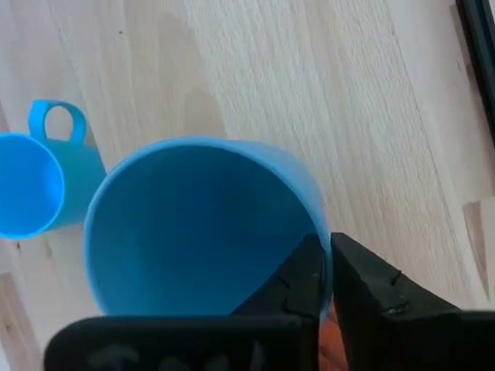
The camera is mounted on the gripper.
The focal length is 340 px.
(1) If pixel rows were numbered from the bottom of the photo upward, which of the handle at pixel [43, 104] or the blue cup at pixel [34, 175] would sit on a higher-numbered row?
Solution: The handle.
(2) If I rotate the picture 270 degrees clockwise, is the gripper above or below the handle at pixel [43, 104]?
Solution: Above.
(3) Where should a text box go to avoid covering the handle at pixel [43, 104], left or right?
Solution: Right.
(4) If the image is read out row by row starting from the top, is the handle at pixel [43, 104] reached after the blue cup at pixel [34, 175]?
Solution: No.
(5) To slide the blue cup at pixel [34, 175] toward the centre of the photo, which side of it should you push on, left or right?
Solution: Left.
